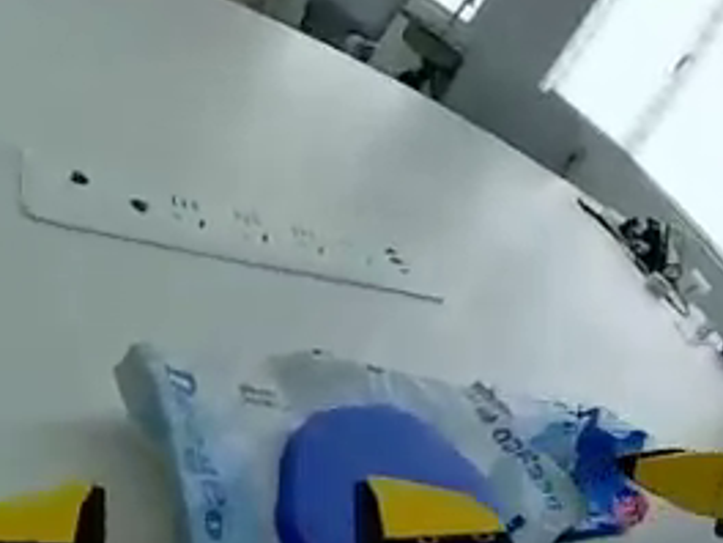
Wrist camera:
The segment joining the blue tissue pack at x=571, y=451 and the long white power strip at x=228, y=226 has a length of 22.7 centimeters.
The estimated distance from the spot at x=327, y=420 to the spot at x=406, y=69 is 297.7 centimeters.
The camera's distance to the long white power strip at x=228, y=226 comes out to 31.6 centimeters.
The depth of the blue tissue pack at x=571, y=451 is 28.8 centimeters.
The z-distance from the camera to the spot at x=327, y=420 is 22.0 centimeters.
The camera sees the spot at x=625, y=124 at a depth of 238.6 centimeters.
